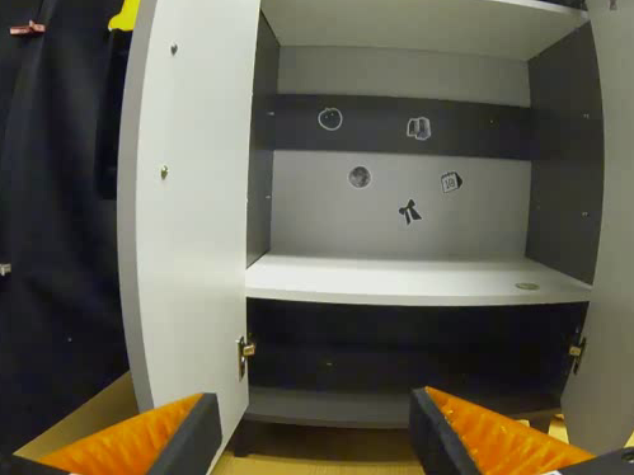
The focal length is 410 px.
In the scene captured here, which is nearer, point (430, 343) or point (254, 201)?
point (254, 201)

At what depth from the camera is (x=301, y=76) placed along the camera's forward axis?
0.70 m

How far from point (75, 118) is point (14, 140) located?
0.558ft

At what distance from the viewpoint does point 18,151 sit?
29.83 inches

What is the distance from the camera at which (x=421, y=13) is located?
0.52m

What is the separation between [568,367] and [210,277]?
51.1cm

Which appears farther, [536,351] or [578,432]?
[536,351]

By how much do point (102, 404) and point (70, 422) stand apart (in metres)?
0.09

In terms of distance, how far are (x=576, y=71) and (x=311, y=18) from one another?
0.43 m

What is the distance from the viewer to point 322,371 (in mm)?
618

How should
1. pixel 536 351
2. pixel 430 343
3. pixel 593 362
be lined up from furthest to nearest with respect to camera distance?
pixel 430 343 > pixel 536 351 > pixel 593 362

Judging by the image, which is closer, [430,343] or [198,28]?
[198,28]

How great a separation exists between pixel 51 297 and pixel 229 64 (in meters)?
0.80

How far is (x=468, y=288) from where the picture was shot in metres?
0.49

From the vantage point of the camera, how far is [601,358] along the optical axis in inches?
16.03

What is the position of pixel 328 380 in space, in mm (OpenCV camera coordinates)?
(18, 251, 591)

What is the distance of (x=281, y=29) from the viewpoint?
0.61 m

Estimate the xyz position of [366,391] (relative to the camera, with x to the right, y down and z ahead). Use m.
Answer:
(0.072, 0.259, 0.556)

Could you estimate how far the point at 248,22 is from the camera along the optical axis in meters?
0.41

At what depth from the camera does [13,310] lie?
2.539 ft

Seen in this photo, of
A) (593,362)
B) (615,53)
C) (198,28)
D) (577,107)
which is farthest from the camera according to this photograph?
(577,107)

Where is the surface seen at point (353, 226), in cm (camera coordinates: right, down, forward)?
(6.8, -2.2, 74.3)

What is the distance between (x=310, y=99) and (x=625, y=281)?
61.6cm
